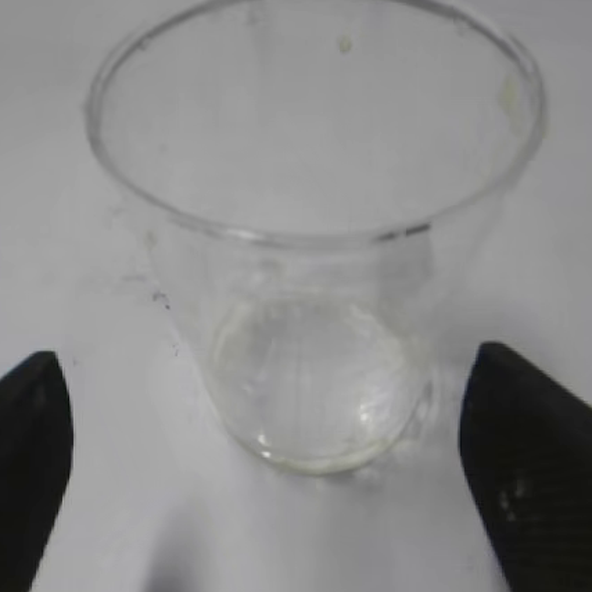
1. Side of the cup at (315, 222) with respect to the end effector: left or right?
right
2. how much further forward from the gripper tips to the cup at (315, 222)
9.7 centimetres more.
